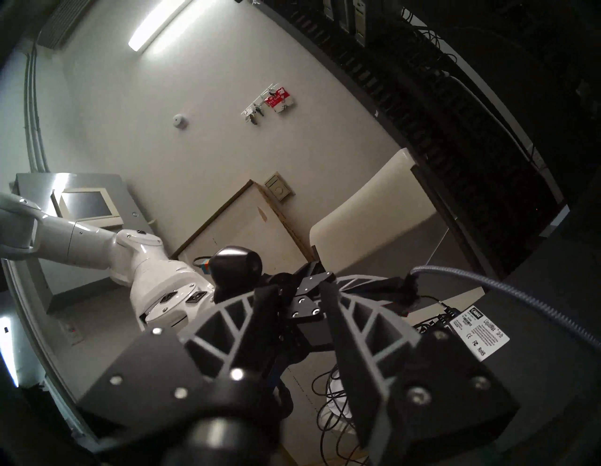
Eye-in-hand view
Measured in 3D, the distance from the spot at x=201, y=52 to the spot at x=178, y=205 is 85.7cm.
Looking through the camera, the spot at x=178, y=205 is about 121.2cm away.
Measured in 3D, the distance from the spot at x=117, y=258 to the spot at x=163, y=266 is 18.2cm.
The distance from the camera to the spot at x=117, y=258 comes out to 43.8cm.
